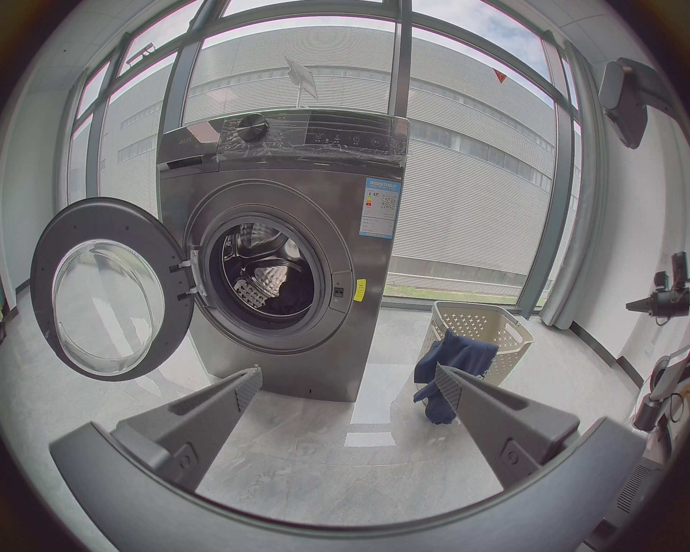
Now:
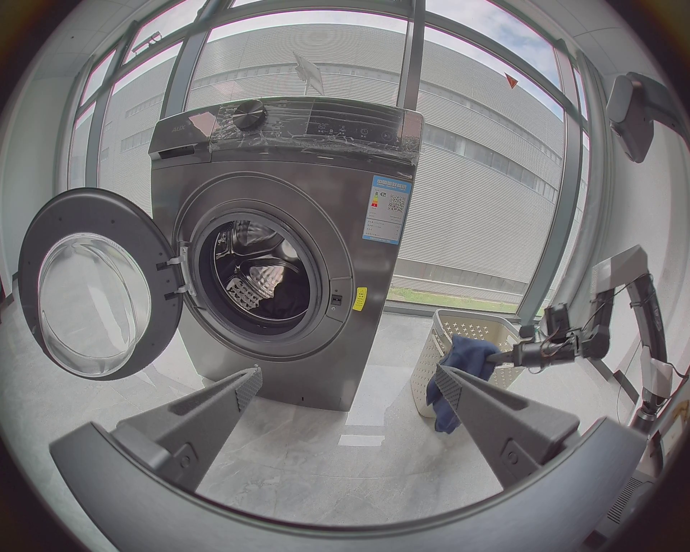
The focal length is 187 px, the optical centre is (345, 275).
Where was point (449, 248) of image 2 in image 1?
[446, 242]
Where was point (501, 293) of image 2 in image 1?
[503, 286]
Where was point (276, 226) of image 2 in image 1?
[281, 227]
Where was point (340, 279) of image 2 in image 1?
[341, 272]
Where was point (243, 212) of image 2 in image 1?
[250, 215]
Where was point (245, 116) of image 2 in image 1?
[249, 129]
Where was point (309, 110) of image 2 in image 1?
[306, 122]
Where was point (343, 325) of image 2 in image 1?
[346, 315]
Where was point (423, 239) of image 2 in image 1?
[423, 236]
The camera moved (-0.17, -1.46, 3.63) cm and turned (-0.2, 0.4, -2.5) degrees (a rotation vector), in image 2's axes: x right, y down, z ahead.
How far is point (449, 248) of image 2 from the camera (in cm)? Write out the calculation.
Match in image 1: (446, 242)
Lens distortion: too large to triangulate
Estimated depth ≈ 112.1 cm
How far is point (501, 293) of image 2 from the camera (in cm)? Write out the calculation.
Match in image 1: (503, 286)
Lens distortion: too large to triangulate
Estimated depth ≈ 126.3 cm
